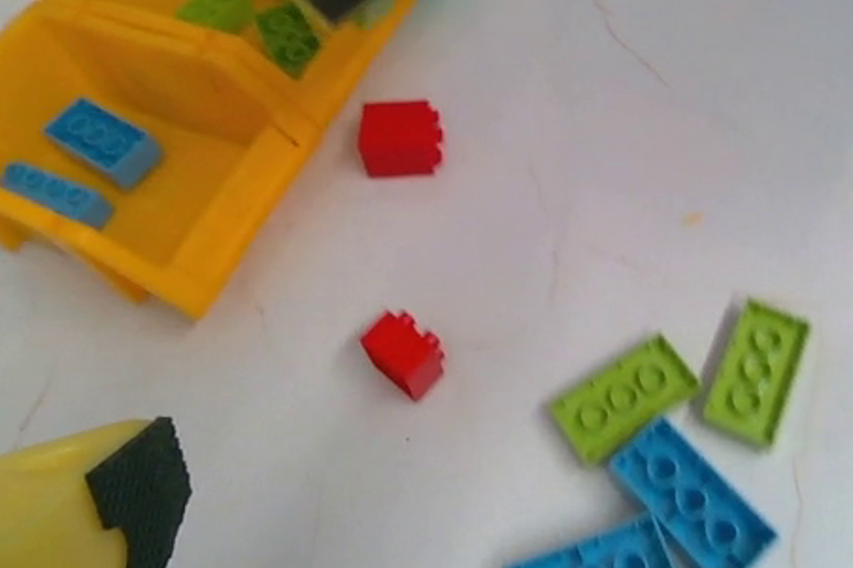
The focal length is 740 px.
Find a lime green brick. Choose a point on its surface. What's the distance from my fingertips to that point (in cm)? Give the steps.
Where the fingertips would meet: pixel (521, 456), depth ≈ 9.4 cm
Lime green brick: pixel (610, 406), depth ≈ 33.4 cm
Ahead = object depth - fingertip depth = 33.4 - 9.4 = 24.0 cm
Right of the fingertips ≈ 4.4 cm
Down from the fingertips ≈ 6.7 cm
Straight-line distance = √(ahead² + right² + down²) = √(24.0² + 4.4² + 6.7²) = 25.3 cm
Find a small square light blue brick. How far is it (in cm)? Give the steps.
Pixel: (89, 133)
Edges: (89, 164), (120, 119)
Span in the image = √((120 - 89)² + (164 - 119)²) = 55 px
Actual span ≈ 3.2 cm
Distance from the camera = focal length × actual span / span in the image = 740 × 3.2 / 55 = 43.1 cm
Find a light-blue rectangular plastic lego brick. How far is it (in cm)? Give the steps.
Pixel: (655, 465)
Edges: (665, 527), (718, 476)
Span in the image = √((718 - 665)² + (527 - 476)²) = 74 px
Actual span ≈ 3.0 cm
Distance from the camera = focal length × actual span / span in the image = 740 × 3.0 / 74 = 30.0 cm
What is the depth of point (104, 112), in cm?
43.5
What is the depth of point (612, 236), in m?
0.395
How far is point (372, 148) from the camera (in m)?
0.410
